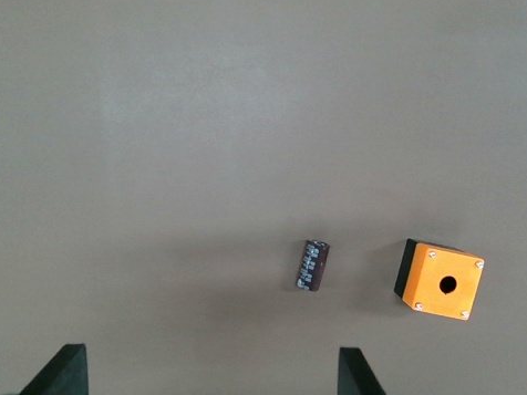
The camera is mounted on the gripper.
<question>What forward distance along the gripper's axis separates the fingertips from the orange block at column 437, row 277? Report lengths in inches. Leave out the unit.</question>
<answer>13.1</answer>
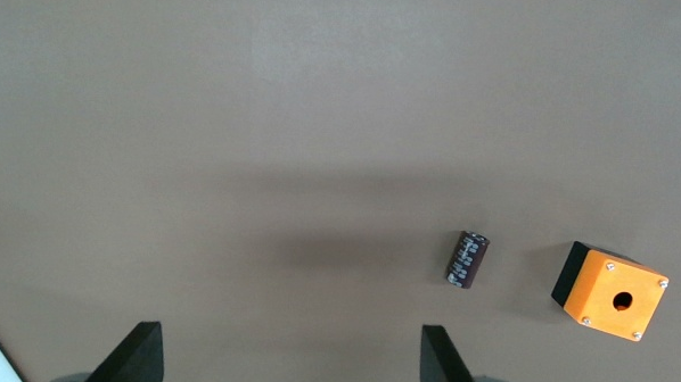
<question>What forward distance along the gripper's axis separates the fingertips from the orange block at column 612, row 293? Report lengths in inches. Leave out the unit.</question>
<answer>11.2</answer>
